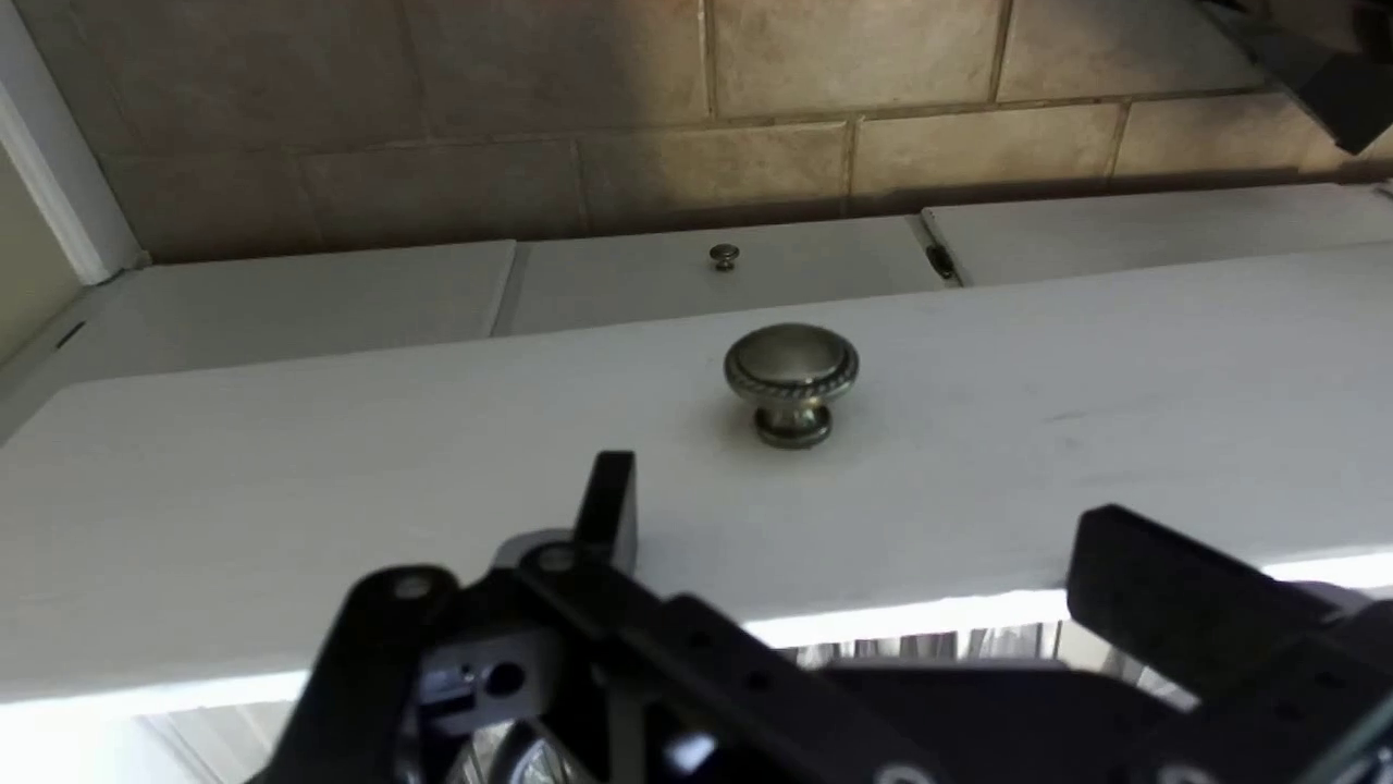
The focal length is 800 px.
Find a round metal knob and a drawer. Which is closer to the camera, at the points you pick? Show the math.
Round metal knob: at (790, 363), depth ≈ 16.7 cm
Drawer: at (602, 281), depth ≈ 79.2 cm
Compare the depths: 16.7 < 79.2
Answer: round metal knob
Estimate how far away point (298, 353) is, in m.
0.712
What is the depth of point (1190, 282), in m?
0.219
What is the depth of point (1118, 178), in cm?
92.2
